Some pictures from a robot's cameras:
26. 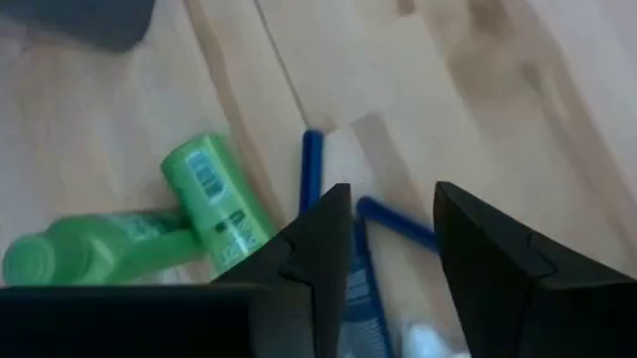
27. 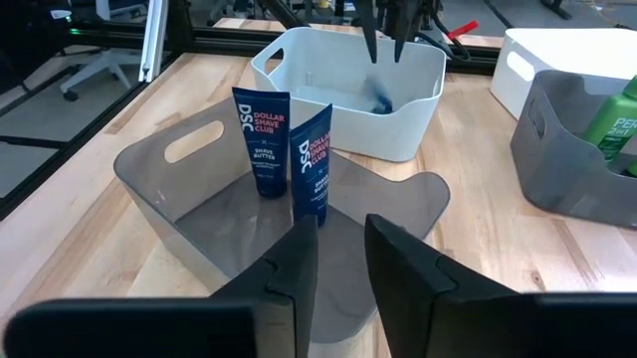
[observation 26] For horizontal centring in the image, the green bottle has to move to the right.
